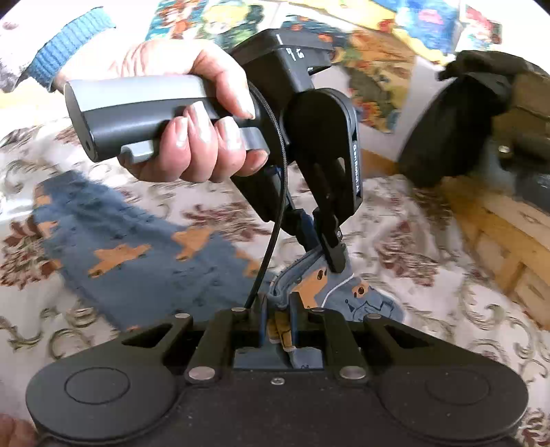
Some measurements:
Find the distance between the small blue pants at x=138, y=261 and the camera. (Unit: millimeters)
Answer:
Around 280 mm.
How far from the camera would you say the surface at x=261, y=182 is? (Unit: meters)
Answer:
It's 0.186 m away.
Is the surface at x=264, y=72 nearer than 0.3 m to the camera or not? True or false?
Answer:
true
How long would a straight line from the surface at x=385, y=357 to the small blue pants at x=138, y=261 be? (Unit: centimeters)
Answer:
Looks like 29.6 cm.
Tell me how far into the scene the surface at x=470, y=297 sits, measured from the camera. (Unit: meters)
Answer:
It's about 0.311 m away.
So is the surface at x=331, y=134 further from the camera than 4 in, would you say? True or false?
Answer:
true
